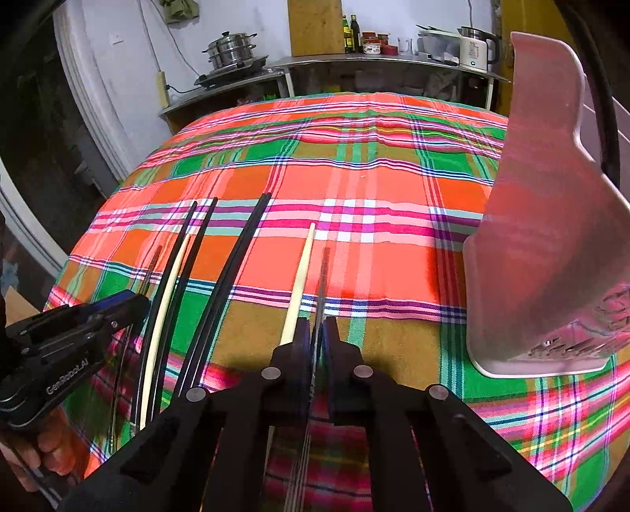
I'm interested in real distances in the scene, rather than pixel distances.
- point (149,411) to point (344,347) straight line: 13 cm
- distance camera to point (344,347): 9 cm
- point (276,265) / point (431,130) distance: 24 cm
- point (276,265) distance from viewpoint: 16 cm
